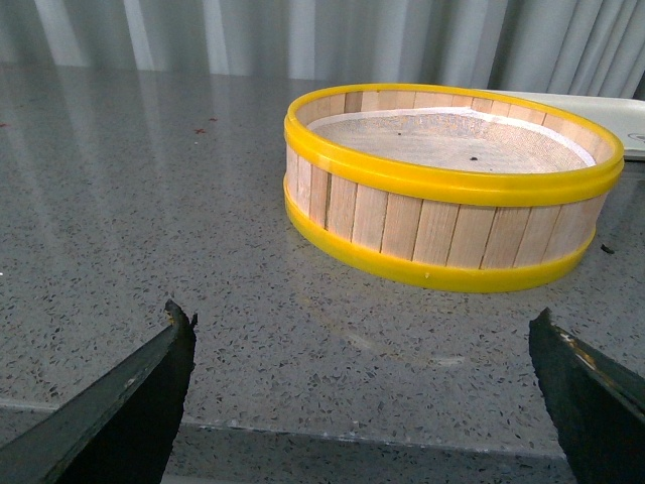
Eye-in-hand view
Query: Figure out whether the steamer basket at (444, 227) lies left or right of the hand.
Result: right
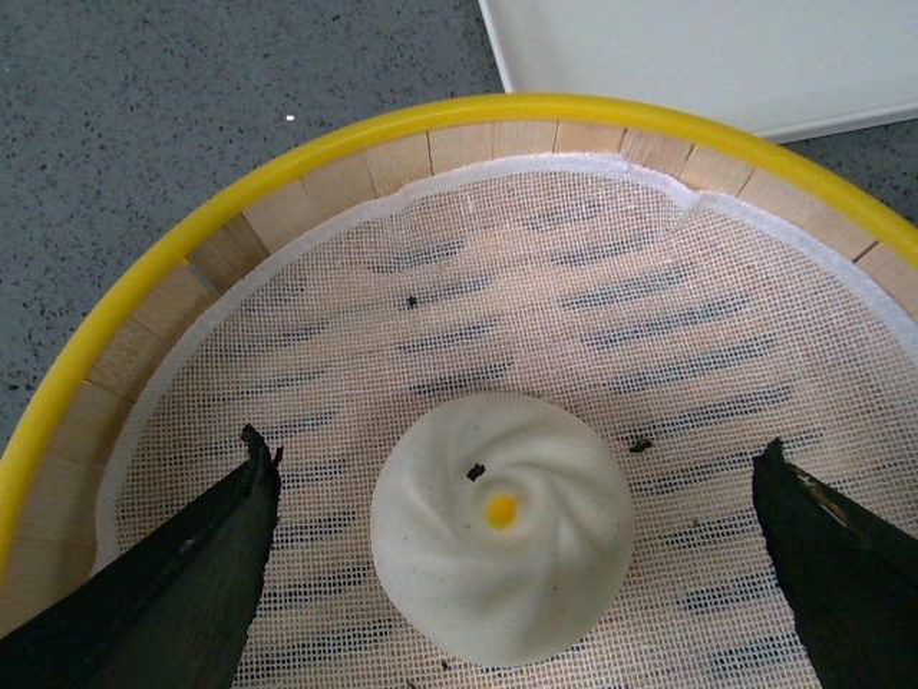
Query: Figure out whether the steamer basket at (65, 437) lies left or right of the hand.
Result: left
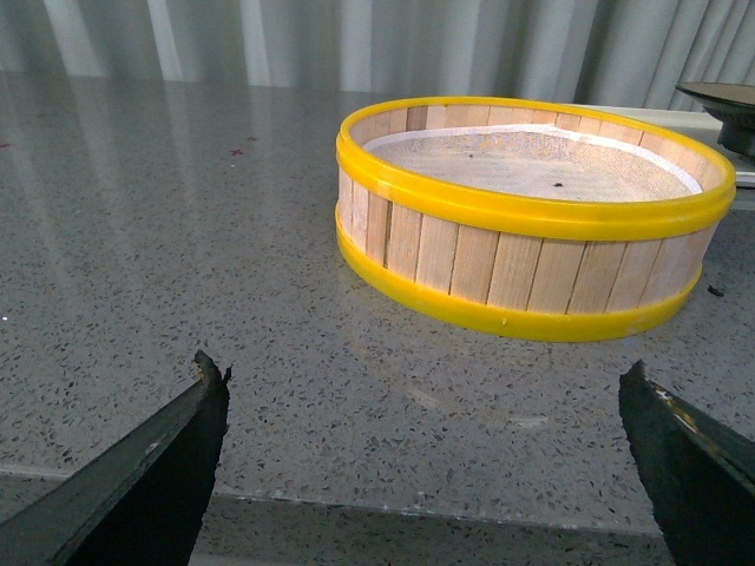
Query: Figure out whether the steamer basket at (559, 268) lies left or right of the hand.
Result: right
